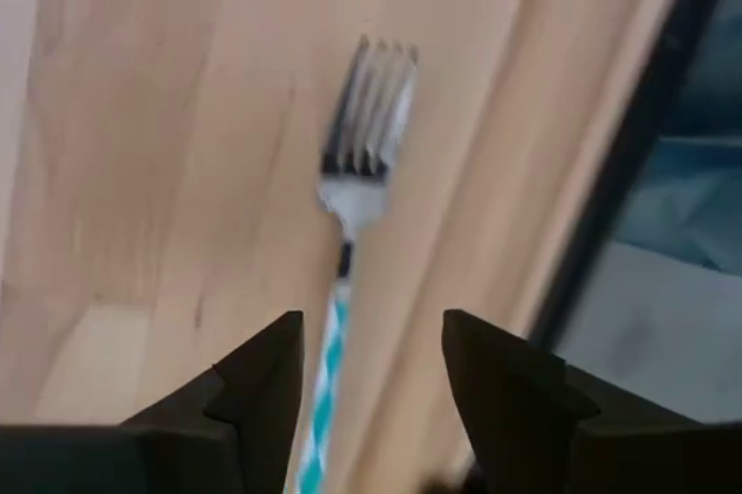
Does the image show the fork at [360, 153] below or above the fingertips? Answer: above
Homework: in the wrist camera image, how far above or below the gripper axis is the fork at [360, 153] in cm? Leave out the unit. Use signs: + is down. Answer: -3.6
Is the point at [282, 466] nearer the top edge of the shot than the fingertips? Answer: no
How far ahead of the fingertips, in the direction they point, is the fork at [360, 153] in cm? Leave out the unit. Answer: 5.3
